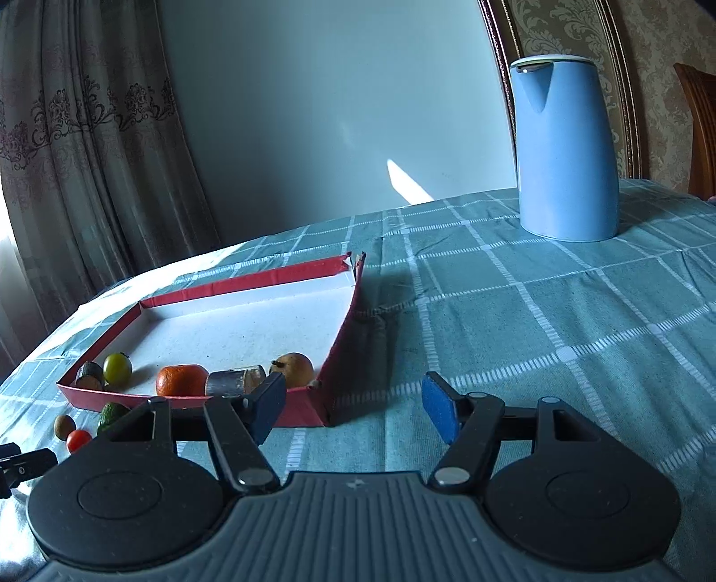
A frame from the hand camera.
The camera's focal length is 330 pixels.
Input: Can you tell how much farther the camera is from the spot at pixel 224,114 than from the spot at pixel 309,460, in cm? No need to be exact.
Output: 92
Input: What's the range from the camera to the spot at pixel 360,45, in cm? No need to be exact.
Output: 84
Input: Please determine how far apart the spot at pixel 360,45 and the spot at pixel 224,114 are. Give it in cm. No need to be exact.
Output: 59
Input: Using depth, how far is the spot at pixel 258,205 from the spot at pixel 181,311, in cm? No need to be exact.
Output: 94
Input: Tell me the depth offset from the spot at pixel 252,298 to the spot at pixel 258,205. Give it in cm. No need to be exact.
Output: 87
